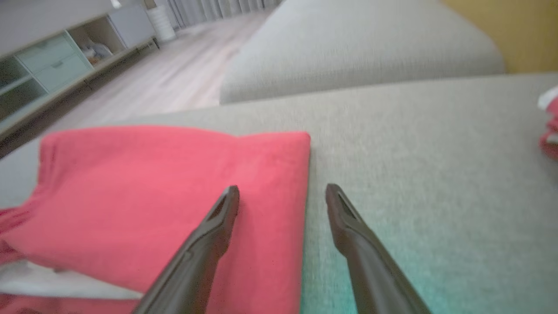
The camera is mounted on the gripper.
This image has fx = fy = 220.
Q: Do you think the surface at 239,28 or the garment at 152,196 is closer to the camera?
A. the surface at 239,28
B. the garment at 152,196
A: B
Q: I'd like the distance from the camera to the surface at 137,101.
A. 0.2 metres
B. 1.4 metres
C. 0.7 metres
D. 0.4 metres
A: B
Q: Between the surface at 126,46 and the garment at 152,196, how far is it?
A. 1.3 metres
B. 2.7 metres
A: B
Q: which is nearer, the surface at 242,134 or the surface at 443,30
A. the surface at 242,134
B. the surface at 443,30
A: A
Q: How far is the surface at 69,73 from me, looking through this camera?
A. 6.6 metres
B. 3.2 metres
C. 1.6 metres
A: C
